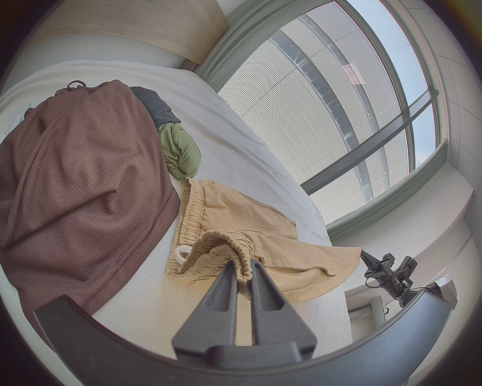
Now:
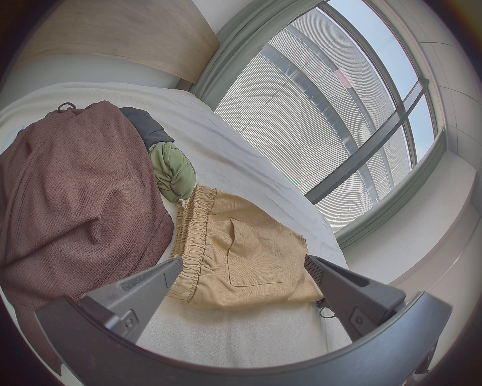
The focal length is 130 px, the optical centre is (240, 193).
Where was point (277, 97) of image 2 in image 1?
[283, 85]
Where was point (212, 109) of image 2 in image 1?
[216, 91]
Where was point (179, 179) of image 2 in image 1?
[186, 158]
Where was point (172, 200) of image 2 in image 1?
[178, 178]
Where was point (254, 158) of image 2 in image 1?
[254, 144]
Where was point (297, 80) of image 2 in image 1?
[304, 68]
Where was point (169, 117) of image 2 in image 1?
[175, 98]
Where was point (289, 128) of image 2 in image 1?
[292, 117]
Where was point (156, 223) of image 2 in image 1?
[165, 198]
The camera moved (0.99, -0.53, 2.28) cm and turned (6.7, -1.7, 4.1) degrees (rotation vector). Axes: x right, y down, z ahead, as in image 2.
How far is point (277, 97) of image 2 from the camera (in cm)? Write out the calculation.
In image 1: (283, 85)
Lens distortion: too large to triangulate
Depth by eye ≈ 94.0 cm
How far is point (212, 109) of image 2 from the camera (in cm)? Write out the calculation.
In image 1: (216, 91)
Lens distortion: too large to triangulate
Depth by eye ≈ 96.8 cm
